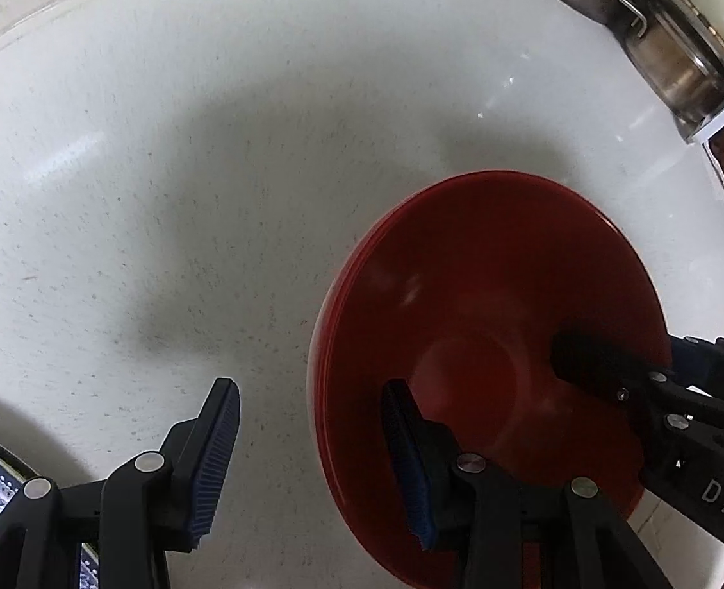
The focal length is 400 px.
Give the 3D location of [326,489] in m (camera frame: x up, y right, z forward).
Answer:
(-0.077, -0.012, 0.141)

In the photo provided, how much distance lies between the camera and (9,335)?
123 mm

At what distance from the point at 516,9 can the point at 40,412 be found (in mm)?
463

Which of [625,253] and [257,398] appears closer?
[625,253]

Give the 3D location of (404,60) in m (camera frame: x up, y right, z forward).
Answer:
(0.146, 0.031, 0.217)

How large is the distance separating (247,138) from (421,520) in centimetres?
17.5

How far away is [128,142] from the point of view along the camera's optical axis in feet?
0.528

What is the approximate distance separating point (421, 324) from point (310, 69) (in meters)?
0.158

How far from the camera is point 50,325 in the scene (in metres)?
0.130

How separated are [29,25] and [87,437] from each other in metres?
0.310

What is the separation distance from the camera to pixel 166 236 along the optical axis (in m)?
0.154

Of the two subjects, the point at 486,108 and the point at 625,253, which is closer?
the point at 625,253

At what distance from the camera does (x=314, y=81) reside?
19.6 cm

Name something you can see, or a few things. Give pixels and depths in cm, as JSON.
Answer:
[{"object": "white speckled countertop", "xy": [135, 187], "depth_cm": 15.6}]

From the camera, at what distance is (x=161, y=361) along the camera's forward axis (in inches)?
5.50

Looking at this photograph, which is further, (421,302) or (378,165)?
(378,165)

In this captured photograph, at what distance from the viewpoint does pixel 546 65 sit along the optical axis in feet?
0.851

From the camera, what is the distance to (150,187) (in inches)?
6.21
